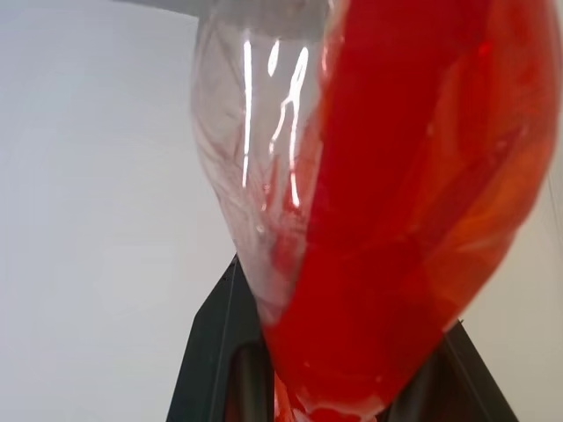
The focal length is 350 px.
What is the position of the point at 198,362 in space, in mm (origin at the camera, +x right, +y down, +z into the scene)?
(-14, 26, 58)

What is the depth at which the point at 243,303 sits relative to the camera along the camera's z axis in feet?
0.223

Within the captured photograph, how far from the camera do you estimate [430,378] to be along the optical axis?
0.063 metres

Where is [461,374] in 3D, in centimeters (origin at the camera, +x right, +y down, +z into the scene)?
(3.1, 2.9, 6.0)

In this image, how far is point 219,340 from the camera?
0.061 metres

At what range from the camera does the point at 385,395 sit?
0.066 m

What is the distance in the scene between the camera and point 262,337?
0.208 feet

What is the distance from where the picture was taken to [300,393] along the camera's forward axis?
0.064m

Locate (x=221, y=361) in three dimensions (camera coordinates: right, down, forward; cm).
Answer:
(-1.0, 2.6, 5.8)

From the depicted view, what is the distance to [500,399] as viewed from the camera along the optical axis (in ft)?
0.191

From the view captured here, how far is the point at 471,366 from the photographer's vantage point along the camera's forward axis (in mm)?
62

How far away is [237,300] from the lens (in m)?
0.069
